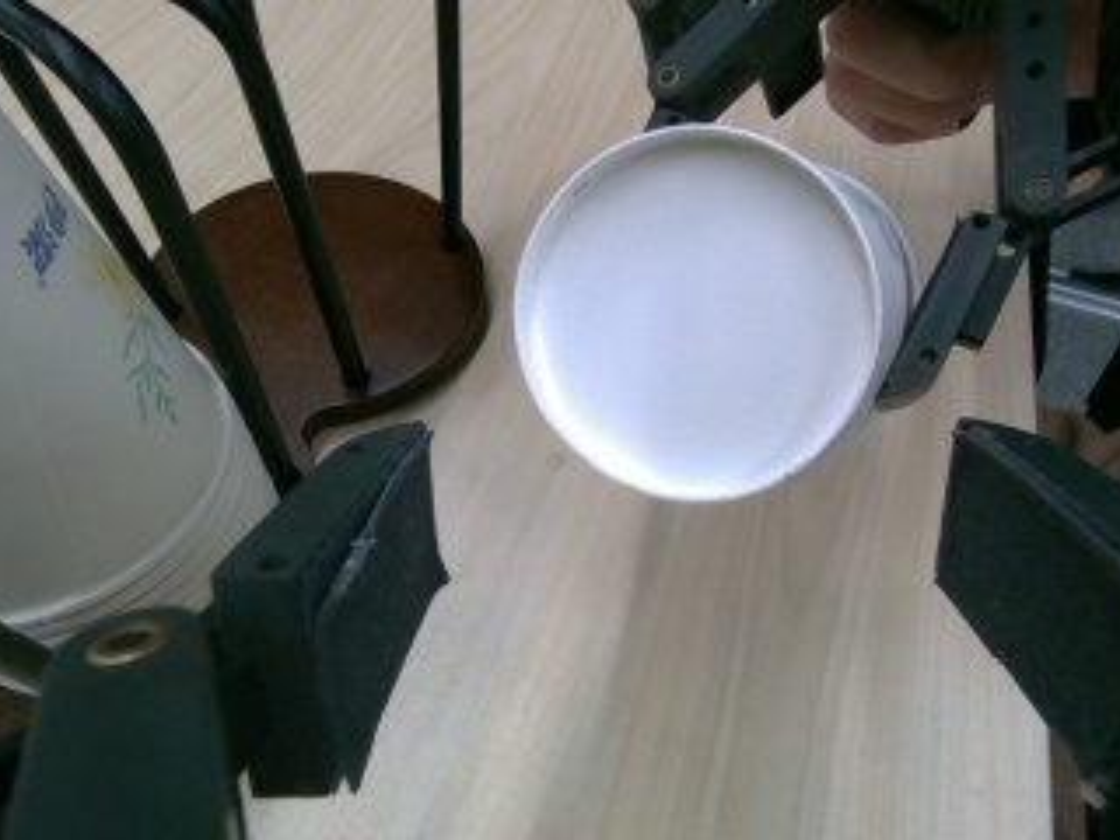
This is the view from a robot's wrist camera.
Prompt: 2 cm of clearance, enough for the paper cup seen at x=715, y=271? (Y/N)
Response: N

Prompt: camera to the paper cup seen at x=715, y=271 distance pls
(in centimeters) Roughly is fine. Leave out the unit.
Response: 11

